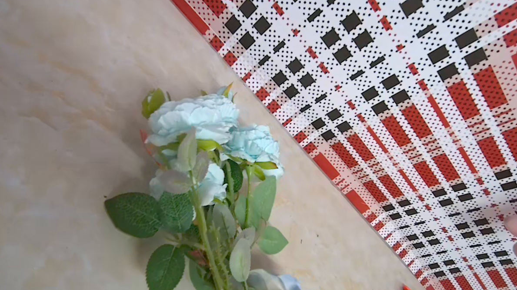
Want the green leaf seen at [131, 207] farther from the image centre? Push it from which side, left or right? right
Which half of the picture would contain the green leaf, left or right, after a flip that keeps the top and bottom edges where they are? right
